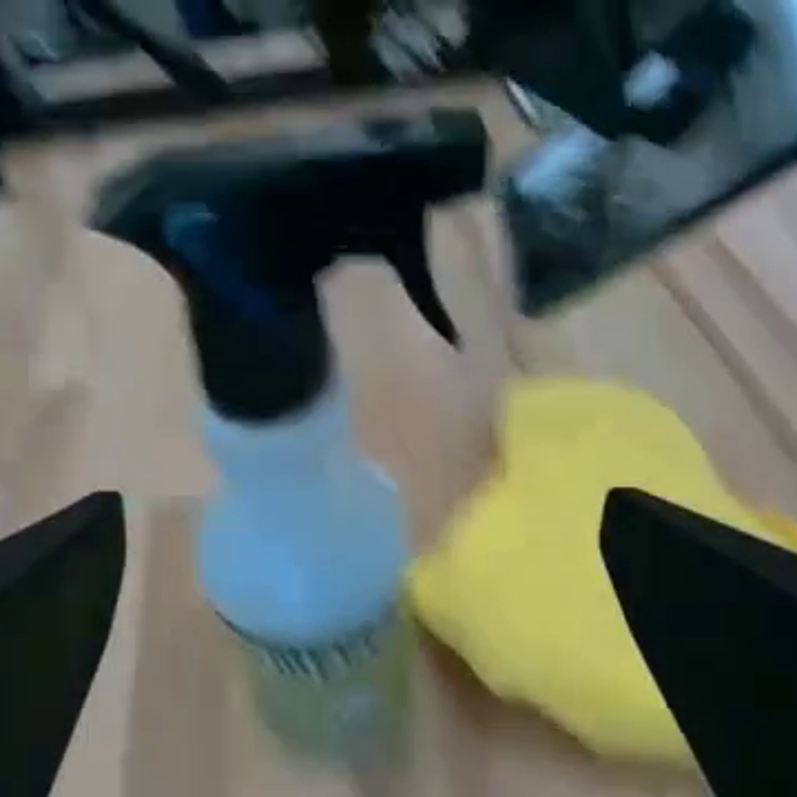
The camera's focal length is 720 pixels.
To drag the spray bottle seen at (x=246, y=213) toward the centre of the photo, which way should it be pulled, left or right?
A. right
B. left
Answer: A. right
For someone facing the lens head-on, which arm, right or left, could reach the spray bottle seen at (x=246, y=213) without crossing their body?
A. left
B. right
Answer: B. right
